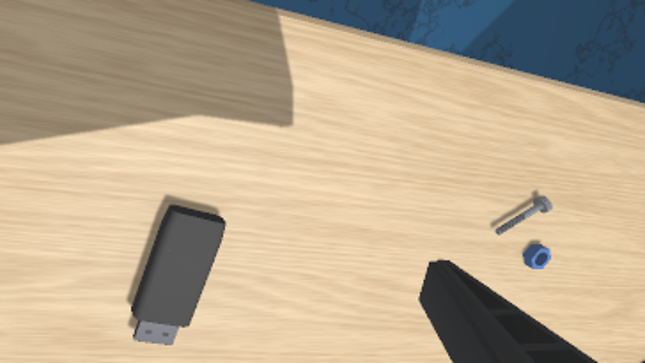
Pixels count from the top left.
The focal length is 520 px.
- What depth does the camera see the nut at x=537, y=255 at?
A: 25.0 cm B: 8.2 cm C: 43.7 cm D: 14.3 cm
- A
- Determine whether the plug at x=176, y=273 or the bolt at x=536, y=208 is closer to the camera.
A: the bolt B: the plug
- B
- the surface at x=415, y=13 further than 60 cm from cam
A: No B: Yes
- B
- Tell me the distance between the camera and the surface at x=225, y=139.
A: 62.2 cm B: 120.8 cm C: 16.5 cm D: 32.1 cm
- C
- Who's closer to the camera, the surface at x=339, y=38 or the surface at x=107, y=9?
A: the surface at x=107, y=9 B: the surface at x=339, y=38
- A
